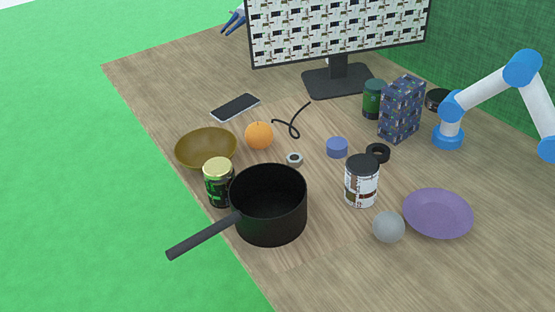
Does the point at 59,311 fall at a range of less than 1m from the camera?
No.
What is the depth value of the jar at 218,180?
Roughly 0.99m.
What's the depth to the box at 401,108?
Roughly 1.10m.
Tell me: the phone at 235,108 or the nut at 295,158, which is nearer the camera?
The nut.
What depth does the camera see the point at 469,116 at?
Roughly 1.25m.
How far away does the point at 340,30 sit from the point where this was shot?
Roughly 1.31m.
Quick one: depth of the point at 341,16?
Roughly 1.28m.
